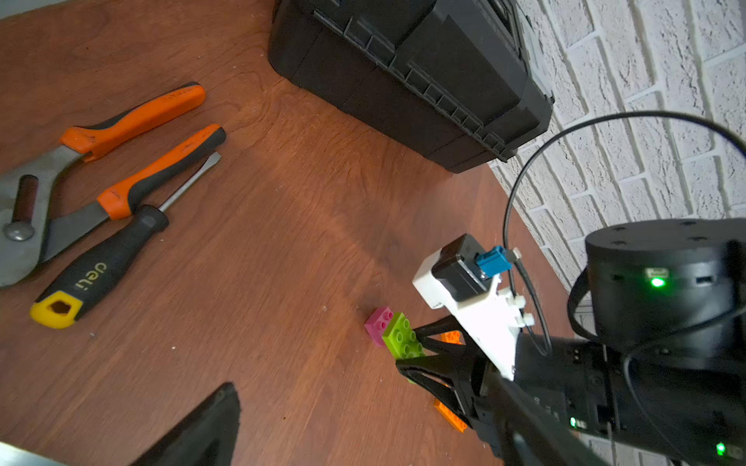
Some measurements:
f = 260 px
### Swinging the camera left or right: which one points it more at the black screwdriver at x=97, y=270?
Left

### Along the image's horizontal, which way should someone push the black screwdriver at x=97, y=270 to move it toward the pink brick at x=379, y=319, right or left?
Right

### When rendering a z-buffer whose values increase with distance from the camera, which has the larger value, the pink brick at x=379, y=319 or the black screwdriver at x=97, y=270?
The pink brick

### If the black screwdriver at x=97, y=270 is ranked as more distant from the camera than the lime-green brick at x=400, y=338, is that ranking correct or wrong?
Wrong

